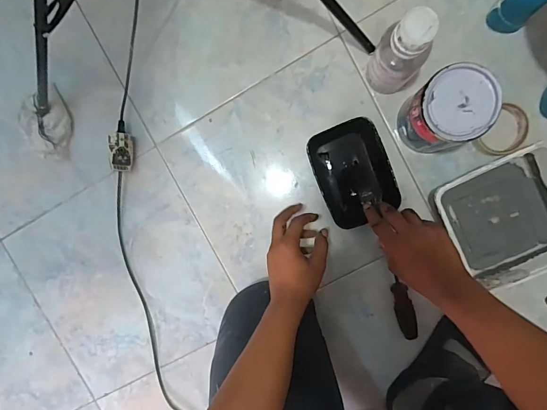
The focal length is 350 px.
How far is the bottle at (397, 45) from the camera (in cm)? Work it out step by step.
Edges: (429, 7), (377, 92)
Physical size ≈ 15.2 cm
Size in pixels = √((429 − 377)² + (92 − 7)²) = 100 px
Distance from the camera = focal length × physical size ÷ size in pixels = 350 × 15.2 ÷ 100 = 53.2 cm
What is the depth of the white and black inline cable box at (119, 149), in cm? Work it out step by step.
Edges: (119, 119), (127, 171)
Physical size ≈ 9.9 cm
Size in pixels = √((127 − 119)² + (171 − 119)²) = 53 px
Distance from the camera = focal length × physical size ÷ size in pixels = 350 × 9.9 ÷ 53 = 65.4 cm
